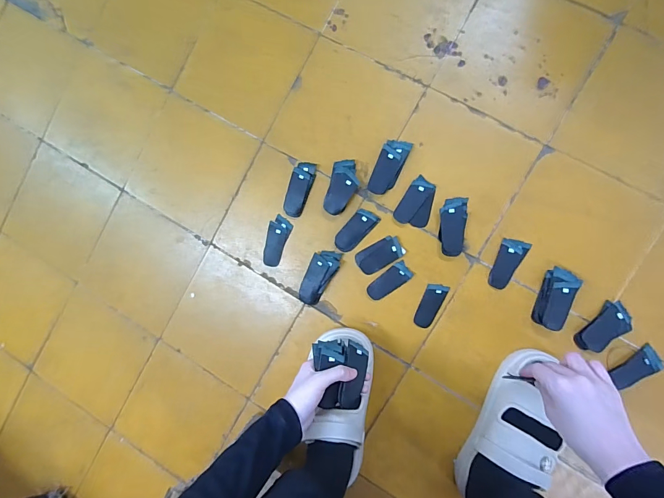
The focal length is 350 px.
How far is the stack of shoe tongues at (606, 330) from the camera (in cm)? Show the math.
Edges: (621, 303), (579, 348)
Real size ≈ 9.1 cm
Size in the image = √((621 − 579)² + (348 − 303)²) = 62 px
Depth = focal length × real size / size in the image = 350 × 9.1 / 62 = 51.4 cm
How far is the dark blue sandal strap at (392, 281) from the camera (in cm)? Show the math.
Edges: (368, 296), (408, 267)
Real size ≈ 8.0 cm
Size in the image = √((408 − 368)² + (296 − 267)²) = 49 px
Depth = focal length × real size / size in the image = 350 × 8.0 / 49 = 57.1 cm
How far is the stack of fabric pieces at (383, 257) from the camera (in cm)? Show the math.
Edges: (358, 267), (400, 243)
Real size ≈ 7.9 cm
Size in the image = √((400 − 358)² + (267 − 243)²) = 48 px
Depth = focal length × real size / size in the image = 350 × 7.9 / 48 = 57.6 cm
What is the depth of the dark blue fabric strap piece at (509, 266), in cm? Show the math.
Edges: (519, 240), (490, 285)
Real size ≈ 8.4 cm
Size in the image = √((519 − 490)² + (285 − 240)²) = 54 px
Depth = focal length × real size / size in the image = 350 × 8.4 / 54 = 54.4 cm
